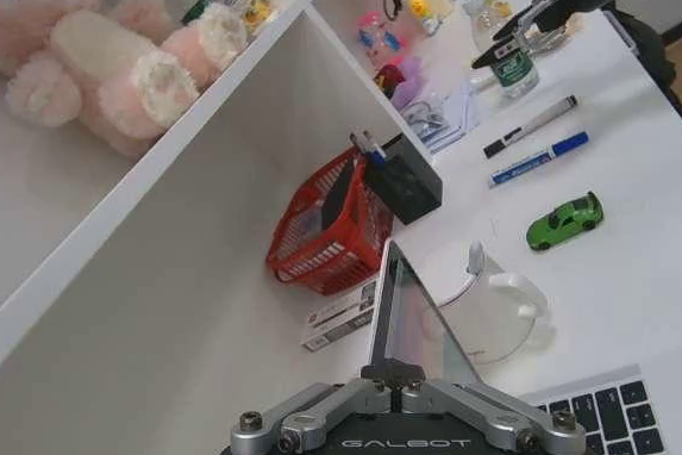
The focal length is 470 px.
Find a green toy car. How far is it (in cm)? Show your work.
Pixel: (577, 216)
Edge pixels: (527, 239), (600, 206)
Size in pixels = √((600 − 527)² + (239 − 206)²) = 80 px
Actual size ≈ 8.0 cm
Distance = focal length × actual size / size in pixels = 470 × 8.0 / 80 = 47.0 cm
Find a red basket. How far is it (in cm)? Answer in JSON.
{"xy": [335, 261], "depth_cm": 68.8}
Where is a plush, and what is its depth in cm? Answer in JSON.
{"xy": [107, 73], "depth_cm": 50.5}
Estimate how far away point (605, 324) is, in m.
0.40
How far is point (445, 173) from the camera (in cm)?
78.6
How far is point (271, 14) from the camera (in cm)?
68.1
